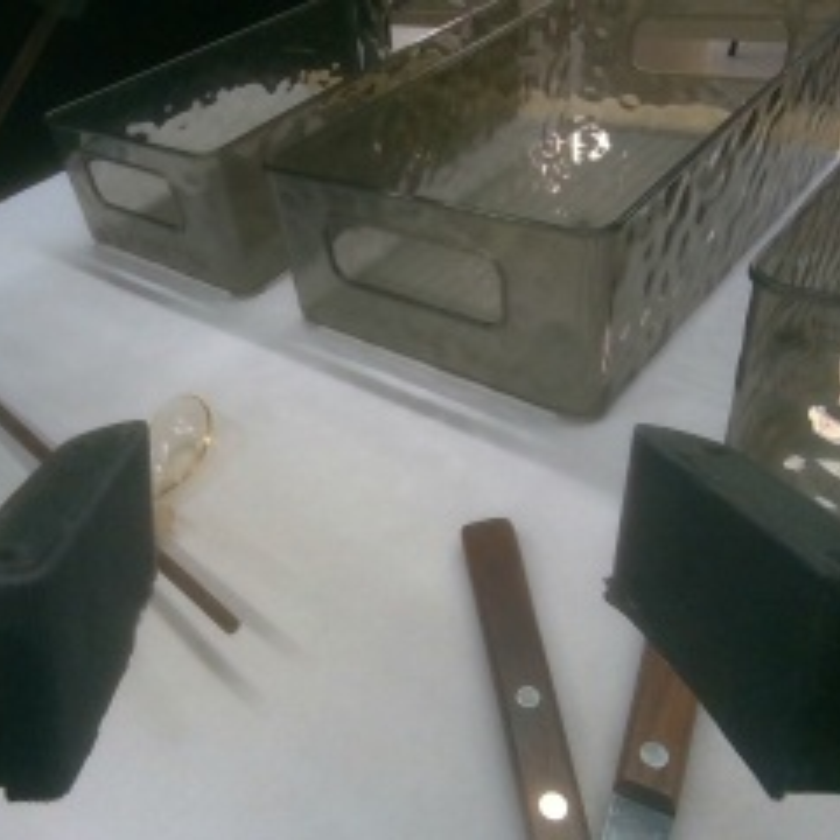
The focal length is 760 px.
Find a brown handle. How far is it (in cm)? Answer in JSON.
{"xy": [491, 547], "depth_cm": 22.7}
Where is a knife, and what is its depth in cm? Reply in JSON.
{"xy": [659, 719], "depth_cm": 17.8}
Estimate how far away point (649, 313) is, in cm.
26.8
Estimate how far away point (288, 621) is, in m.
0.23
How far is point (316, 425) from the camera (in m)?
0.30
